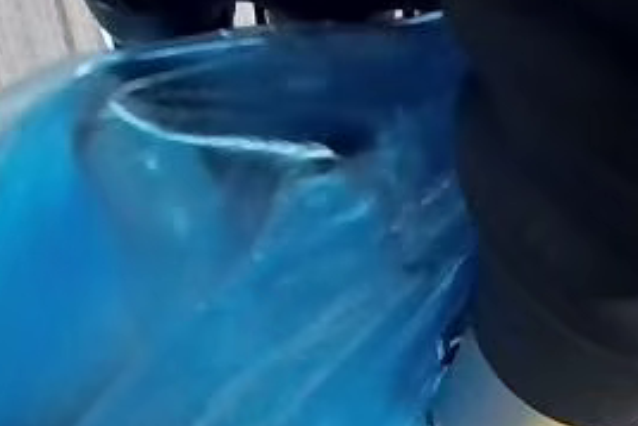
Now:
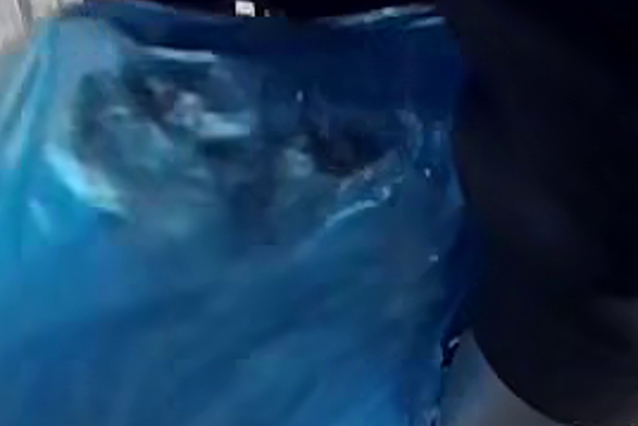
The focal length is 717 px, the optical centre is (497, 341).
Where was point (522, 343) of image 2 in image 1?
on the gripper
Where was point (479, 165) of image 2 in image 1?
on the gripper
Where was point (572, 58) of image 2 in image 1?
on the gripper
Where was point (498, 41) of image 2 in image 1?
on the gripper
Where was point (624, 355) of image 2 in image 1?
on the gripper
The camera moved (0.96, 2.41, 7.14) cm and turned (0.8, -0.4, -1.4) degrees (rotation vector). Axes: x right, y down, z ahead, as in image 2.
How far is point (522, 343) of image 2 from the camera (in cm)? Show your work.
Same point in image 1: it moves with the camera, so can't triangulate
Estimated depth ≈ 8.9 cm
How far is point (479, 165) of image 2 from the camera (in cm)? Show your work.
Same point in image 1: it moves with the camera, so can't triangulate
Estimated depth ≈ 8.1 cm
